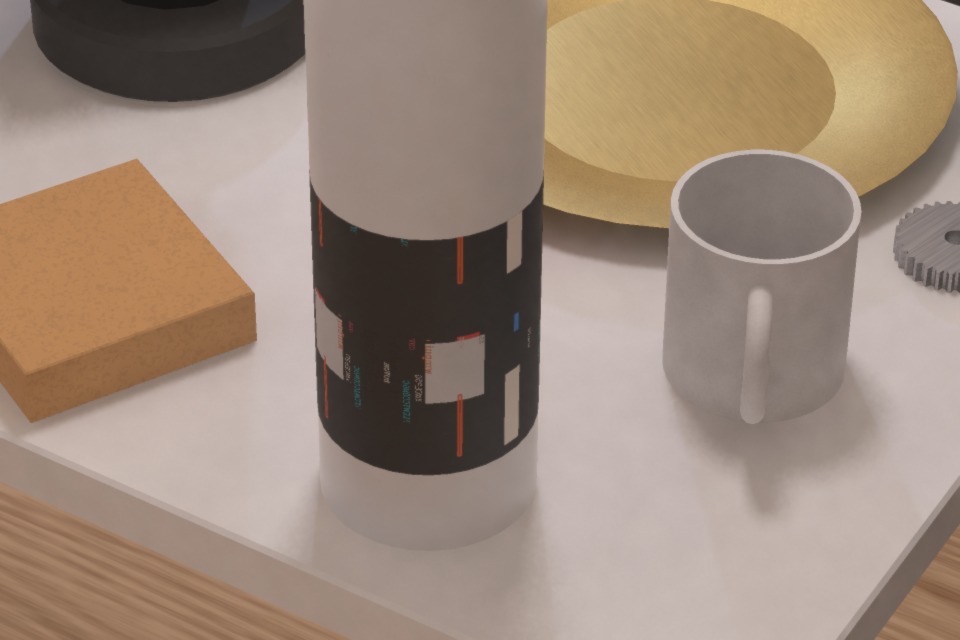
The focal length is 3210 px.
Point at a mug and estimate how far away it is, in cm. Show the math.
Position in the image: (754, 308)
Edges: (666, 281), (852, 291)
Size in pixels = √((852 − 666)² + (291 − 281)²) = 186 px
Physical size ≈ 7.6 cm
Depth = focal length × physical size ÷ size in pixels = 3210 × 7.6 ÷ 186 = 131.2 cm
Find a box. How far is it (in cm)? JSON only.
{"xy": [109, 291], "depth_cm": 135.2}
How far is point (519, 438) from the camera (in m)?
1.257
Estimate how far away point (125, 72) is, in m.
1.494
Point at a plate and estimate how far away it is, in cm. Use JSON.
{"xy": [734, 93], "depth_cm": 150.8}
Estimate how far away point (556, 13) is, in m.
1.556
